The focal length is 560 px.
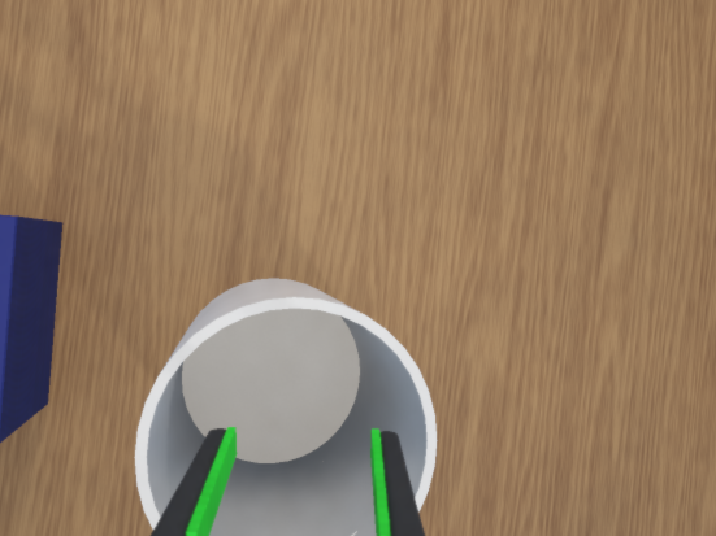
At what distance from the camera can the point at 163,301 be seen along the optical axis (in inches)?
9.52

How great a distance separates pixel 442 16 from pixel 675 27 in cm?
12.7

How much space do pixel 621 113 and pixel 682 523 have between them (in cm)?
21.3

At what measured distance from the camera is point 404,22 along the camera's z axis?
260 mm

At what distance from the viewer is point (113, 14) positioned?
0.762 feet

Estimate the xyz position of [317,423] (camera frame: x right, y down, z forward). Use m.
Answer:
(-0.018, 0.070, 0.254)

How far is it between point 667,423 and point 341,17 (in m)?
0.26

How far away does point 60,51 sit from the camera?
0.750ft

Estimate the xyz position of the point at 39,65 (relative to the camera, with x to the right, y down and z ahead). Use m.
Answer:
(-0.135, -0.086, 0.227)

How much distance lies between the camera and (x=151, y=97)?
9.34 inches

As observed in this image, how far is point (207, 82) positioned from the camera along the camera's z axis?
242mm

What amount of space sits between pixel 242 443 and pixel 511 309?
0.14 m

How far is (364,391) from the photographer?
0.25 m

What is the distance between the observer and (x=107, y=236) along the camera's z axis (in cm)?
23.6

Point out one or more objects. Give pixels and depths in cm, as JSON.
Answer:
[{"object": "mug", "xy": [286, 434], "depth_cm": 25.1}]
